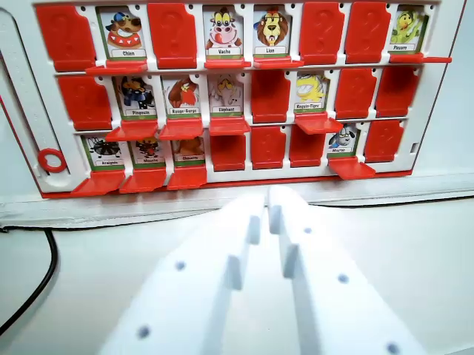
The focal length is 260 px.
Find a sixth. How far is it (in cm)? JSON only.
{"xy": [306, 146], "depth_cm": 21.0}
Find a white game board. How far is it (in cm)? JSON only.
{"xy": [29, 111], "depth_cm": 17.8}
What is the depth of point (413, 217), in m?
0.242
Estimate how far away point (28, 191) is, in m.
0.211
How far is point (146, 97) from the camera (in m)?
0.186
